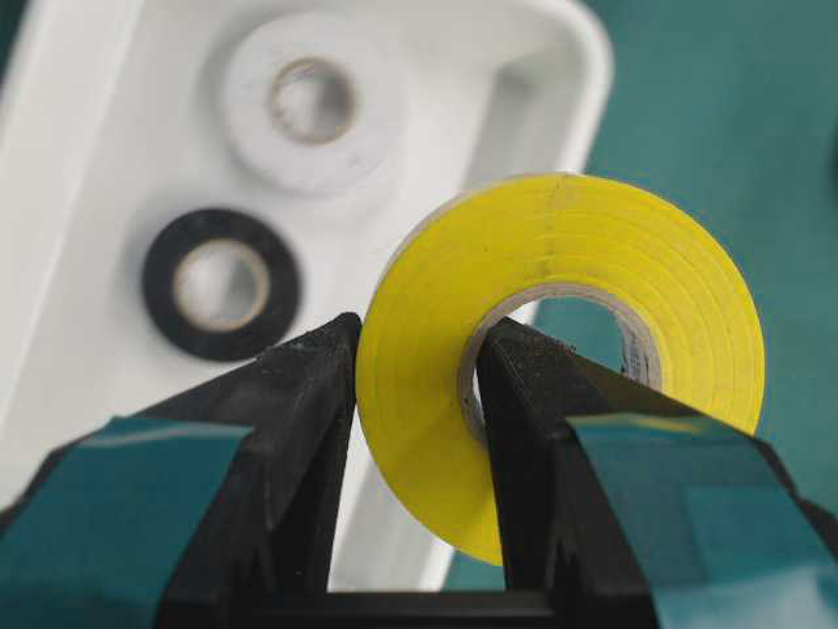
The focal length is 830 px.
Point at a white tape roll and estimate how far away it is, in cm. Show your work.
Location: (309, 102)
Endpoints: (223, 103), (402, 103)
Size in pixels = 402 − 223 = 179 px
Physical size ≈ 7.5 cm
Depth = focal length × physical size ÷ size in pixels = 830 × 7.5 ÷ 179 = 34.8 cm
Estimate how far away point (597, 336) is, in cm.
37.7
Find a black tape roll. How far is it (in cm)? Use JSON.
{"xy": [220, 283], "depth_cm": 35.2}
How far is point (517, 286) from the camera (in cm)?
14.7
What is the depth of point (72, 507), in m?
0.08
